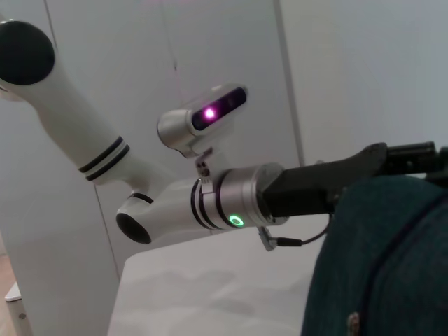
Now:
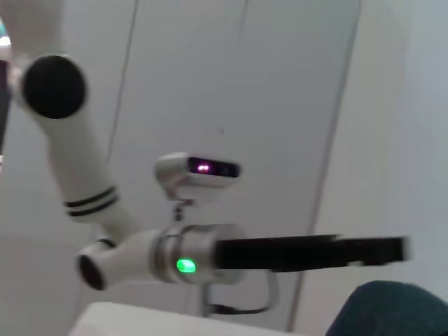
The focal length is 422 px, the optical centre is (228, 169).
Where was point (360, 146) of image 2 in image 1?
[310, 25]
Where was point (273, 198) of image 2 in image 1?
[249, 109]
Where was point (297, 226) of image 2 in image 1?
[281, 125]
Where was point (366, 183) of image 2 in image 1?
[327, 59]
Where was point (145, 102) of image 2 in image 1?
[91, 65]
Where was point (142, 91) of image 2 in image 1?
[83, 55]
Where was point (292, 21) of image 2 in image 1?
out of view
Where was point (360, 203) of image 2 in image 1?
[329, 79]
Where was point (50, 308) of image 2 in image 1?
[91, 285]
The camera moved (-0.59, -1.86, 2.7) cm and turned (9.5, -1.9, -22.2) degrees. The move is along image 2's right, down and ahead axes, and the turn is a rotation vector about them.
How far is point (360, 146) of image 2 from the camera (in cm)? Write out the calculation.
In image 1: (310, 25)
Lens distortion: small
Corrected for the turn = (310, 25) rotated by (-9.5, 1.9, 22.2) degrees = (355, 140)
Parallax in y = 140 − 146 = -6 px, too small to triangulate
Depth ≈ 115.6 cm
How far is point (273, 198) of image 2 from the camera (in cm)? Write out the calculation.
In image 1: (249, 109)
Lens distortion: small
Corrected for the turn = (249, 109) rotated by (-9.5, 1.9, 22.2) degrees = (270, 193)
Parallax in y = 193 − 198 = -5 px, too small to triangulate
Depth ≈ 139.4 cm
